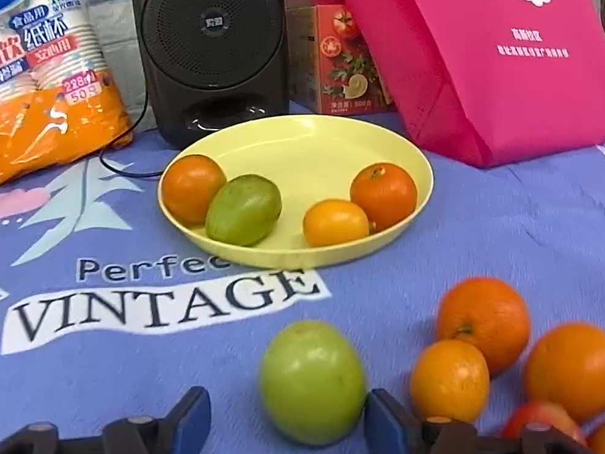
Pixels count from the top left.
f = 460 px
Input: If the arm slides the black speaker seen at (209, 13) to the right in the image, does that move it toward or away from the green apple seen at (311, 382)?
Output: toward
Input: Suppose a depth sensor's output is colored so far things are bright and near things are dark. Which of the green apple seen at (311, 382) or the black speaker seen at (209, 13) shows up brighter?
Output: the black speaker
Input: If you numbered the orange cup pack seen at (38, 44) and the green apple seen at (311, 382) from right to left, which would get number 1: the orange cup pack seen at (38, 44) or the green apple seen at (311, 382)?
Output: the green apple
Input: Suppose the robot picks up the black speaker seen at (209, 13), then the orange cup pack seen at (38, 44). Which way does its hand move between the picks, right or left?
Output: left
